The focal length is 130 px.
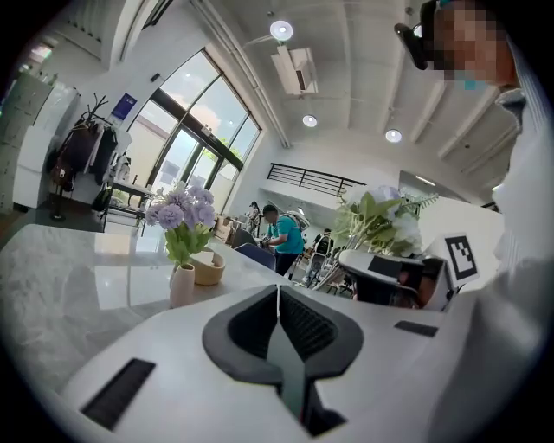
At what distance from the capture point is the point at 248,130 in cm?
420.6

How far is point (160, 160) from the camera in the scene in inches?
90.37

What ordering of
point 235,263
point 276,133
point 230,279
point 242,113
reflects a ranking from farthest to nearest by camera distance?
point 276,133 > point 242,113 > point 235,263 > point 230,279

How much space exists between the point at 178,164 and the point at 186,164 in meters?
0.23

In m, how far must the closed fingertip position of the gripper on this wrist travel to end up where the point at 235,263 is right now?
0.76

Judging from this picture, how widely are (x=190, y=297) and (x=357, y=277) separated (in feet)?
1.31

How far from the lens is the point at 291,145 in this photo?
17.443 ft

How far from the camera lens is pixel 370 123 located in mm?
3754

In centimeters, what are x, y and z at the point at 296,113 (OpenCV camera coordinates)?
(83.6, -452.1, 452.8)

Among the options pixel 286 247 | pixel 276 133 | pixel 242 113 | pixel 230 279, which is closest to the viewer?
pixel 230 279

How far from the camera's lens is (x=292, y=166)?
17.061 feet

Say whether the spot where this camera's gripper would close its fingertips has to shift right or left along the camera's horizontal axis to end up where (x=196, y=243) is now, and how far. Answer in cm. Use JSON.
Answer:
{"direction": "left", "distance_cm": 19.1}

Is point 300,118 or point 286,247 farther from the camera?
point 300,118

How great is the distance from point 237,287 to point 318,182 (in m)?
4.99

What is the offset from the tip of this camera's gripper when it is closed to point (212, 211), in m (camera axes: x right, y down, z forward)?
(-0.161, -0.077, 0.184)

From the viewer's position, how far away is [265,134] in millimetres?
4546

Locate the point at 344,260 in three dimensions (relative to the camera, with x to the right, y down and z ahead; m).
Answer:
(0.088, 0.051, 0.156)

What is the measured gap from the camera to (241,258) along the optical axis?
935mm

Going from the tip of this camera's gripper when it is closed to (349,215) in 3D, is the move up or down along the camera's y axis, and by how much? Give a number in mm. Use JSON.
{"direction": "up", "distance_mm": 63}

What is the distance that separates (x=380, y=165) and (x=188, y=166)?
6539mm

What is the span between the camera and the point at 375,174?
160.47 inches

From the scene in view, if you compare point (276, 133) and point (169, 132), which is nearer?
point (169, 132)

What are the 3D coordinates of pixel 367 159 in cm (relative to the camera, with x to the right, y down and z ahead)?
(354.3, -241.0, 420.5)

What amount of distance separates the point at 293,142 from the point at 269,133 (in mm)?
1174

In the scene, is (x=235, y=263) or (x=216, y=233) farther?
(x=216, y=233)

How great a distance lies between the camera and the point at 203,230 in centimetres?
28.8

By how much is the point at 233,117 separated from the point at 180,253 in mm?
4845
